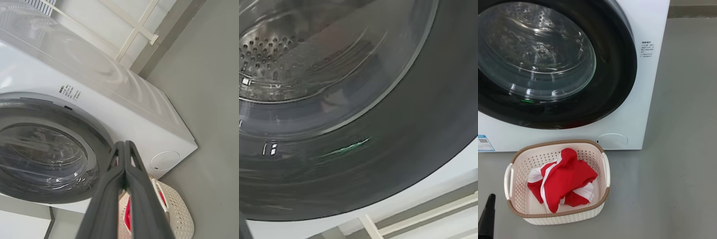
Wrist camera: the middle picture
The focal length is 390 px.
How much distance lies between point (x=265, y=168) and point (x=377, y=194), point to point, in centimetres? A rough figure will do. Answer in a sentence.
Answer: The distance of point (x=265, y=168) from point (x=377, y=194) is about 13 centimetres.
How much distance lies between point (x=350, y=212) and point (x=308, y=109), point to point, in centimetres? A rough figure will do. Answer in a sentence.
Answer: The distance of point (x=350, y=212) from point (x=308, y=109) is about 14 centimetres.
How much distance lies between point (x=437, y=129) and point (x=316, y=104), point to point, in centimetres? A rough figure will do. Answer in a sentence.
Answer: The distance of point (x=437, y=129) from point (x=316, y=104) is about 13 centimetres.
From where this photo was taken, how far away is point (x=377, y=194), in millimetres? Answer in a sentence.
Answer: The camera is separated from point (x=377, y=194) by 466 millimetres.
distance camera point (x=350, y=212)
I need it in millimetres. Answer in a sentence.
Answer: From where the picture was taken, point (x=350, y=212) is about 513 millimetres away.
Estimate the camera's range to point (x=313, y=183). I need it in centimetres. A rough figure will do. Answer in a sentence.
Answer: Looking through the camera, point (x=313, y=183) is about 46 centimetres away.
